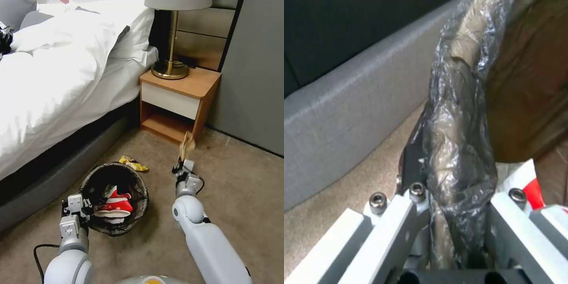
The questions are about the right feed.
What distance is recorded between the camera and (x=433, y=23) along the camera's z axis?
0.430 meters

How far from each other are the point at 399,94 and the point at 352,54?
0.124m

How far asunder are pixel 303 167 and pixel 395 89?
8.77 inches

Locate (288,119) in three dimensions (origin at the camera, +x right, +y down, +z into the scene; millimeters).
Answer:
(-225, -28, 292)

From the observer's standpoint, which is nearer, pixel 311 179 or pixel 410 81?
pixel 311 179

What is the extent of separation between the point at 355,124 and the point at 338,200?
0.446 ft

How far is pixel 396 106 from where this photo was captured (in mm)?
451

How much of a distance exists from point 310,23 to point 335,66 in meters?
0.067

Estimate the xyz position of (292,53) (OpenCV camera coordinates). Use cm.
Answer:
(-20.9, -10.5, 28.0)

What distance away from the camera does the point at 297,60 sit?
0.948 feet

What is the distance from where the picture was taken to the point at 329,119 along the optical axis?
33.8 cm

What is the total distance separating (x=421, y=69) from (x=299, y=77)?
10.15 inches

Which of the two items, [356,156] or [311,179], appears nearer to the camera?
[311,179]

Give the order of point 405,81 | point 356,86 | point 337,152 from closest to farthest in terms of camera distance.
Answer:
point 356,86 → point 337,152 → point 405,81

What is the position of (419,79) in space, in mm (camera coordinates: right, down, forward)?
(-17, -114, 469)

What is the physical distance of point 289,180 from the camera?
1.152 feet

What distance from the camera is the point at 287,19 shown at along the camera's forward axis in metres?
0.258

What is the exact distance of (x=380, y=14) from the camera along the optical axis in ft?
1.160

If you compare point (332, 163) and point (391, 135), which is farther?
point (391, 135)

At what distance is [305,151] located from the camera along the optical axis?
33.8 centimetres

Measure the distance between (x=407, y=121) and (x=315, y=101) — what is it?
24.5 centimetres

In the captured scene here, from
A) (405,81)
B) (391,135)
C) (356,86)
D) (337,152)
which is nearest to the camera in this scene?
(356,86)

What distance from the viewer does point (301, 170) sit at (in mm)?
355
